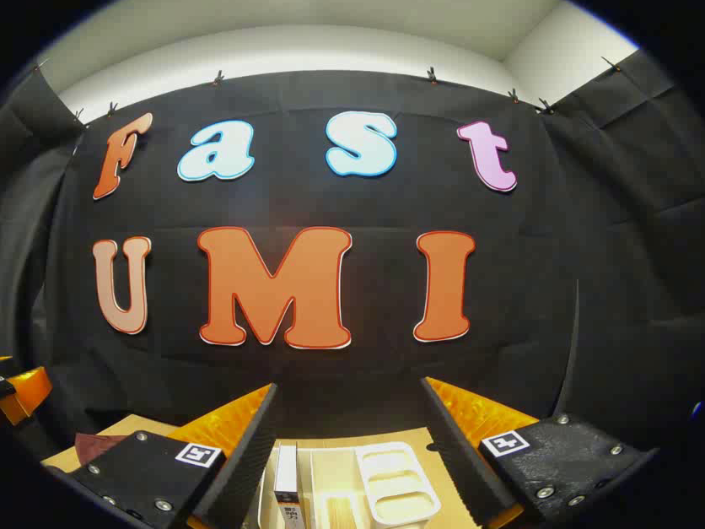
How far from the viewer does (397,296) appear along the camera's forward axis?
2.010ft

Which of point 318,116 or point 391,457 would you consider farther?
point 318,116

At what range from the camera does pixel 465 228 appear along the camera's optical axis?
0.654 metres

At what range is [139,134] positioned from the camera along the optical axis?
534mm

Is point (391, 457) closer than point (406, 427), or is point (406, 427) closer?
point (391, 457)

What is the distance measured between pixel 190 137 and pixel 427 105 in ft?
2.393

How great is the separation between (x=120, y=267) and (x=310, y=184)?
0.569 meters

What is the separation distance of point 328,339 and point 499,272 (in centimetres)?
49.7

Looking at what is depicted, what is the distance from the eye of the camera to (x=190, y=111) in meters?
0.570

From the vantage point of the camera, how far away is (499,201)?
0.686 m

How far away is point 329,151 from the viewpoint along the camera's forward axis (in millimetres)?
617

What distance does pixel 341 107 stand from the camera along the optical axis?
0.651 m

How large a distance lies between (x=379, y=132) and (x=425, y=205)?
0.264m

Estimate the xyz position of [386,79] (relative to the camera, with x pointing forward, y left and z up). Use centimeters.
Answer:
(68.4, -12.3, 68.6)

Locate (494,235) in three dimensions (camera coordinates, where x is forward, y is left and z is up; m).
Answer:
(0.670, -0.393, 0.090)

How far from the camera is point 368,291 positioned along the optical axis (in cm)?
59.9

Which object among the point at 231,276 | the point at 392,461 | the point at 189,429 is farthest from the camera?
the point at 231,276

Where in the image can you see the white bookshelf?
(397, 483)
